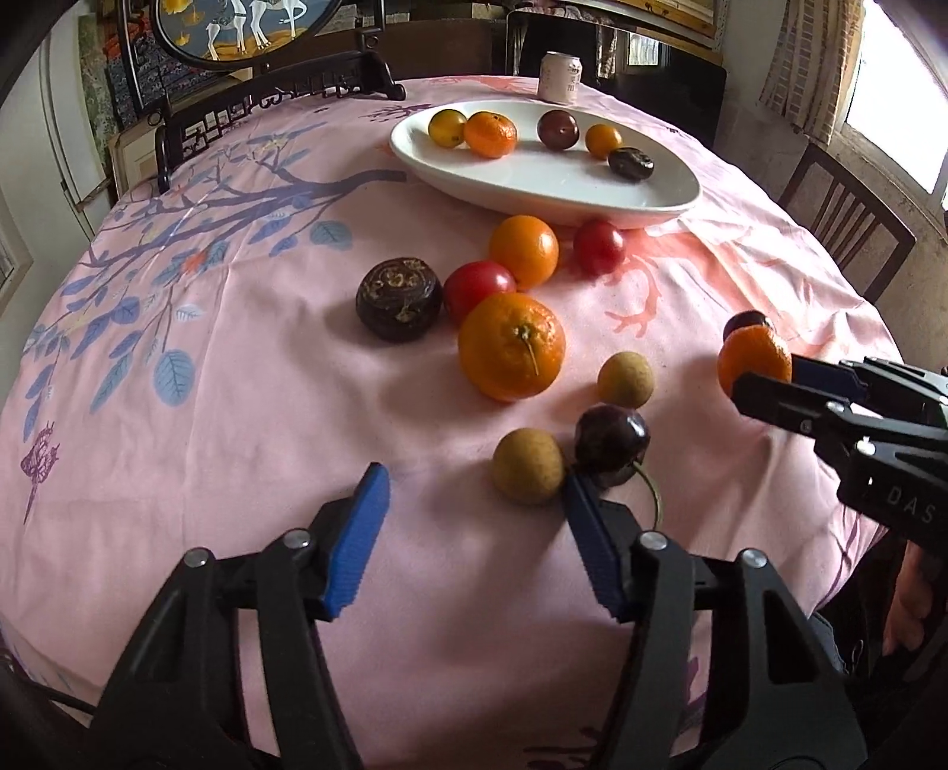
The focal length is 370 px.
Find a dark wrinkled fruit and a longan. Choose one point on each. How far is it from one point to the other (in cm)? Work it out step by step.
Dark wrinkled fruit: pixel (398, 299), depth: about 14.8 cm
Longan: pixel (527, 465), depth: about 10.9 cm
Difference in the image plane: about 7.7 cm
Depth difference = 14.8 - 10.9 = 3.9 cm
Total distance = sqrt(difference in the image plane^2 + depth difference^2) = sqrt(7.7^2 + 3.9^2) = 8.6 cm
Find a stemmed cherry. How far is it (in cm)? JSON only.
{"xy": [610, 445], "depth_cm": 10.8}
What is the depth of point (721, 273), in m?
0.204
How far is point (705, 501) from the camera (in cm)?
11.8
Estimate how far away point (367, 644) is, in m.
0.087
